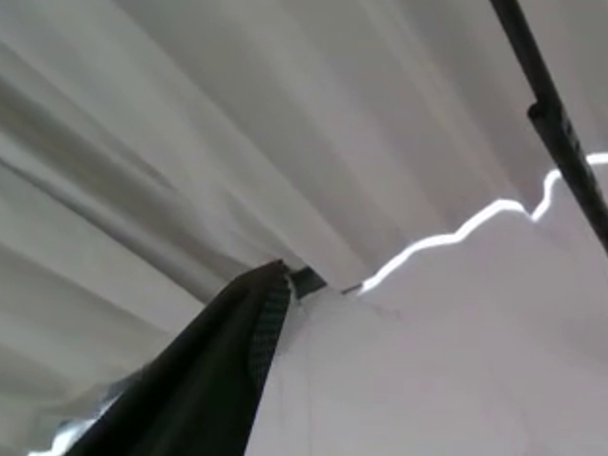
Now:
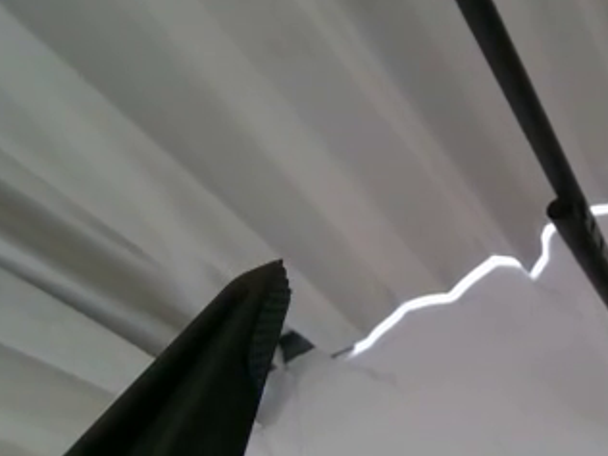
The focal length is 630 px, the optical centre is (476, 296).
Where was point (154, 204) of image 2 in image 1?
[180, 132]
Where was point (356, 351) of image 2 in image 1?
[365, 288]
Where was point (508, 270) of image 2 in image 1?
[512, 213]
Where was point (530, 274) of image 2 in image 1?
[531, 217]
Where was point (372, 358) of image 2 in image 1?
[379, 296]
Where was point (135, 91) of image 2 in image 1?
[165, 21]
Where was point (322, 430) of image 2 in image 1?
[330, 360]
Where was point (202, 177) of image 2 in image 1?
[225, 109]
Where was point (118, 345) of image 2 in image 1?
[142, 268]
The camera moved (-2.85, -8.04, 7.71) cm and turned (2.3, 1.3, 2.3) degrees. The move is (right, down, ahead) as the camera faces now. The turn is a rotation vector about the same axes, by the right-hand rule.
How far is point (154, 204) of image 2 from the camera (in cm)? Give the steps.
Same point in image 1: (180, 132)
Lens distortion: small
Without the rotation = (180, 132) rotated by (-2.3, -1.3, -2.3) degrees = (159, 169)
Disparity in y = 169 - 204 = -35 px
Pixels from centre = 169 - 296 = -127 px
Depth = (focal length · move down - pixels from centre · move ahead) / disparity = (630 · (-8.04) - (-127) · 7.71) / (-35) = (-5065.2 - (-979.17)) / (-35) = -4086.03 / (-35) = 116.7 cm
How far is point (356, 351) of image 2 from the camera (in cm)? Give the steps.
Same point in image 1: (365, 288)
Lens distortion: small
Without the rotation = (365, 288) rotated by (-2.3, -1.3, -2.3) degrees = (350, 318)
Disparity in y = 318 - 351 = -33 px
Pixels from centre = 318 - 296 = 22 px
Depth = (focal length · move down - pixels from centre · move ahead) / disparity = (630 · (-8.04) - 22 · 7.71) / (-33) = (-5065.2 - 169.62) / (-33) = -5234.82 / (-33) = 158.6 cm
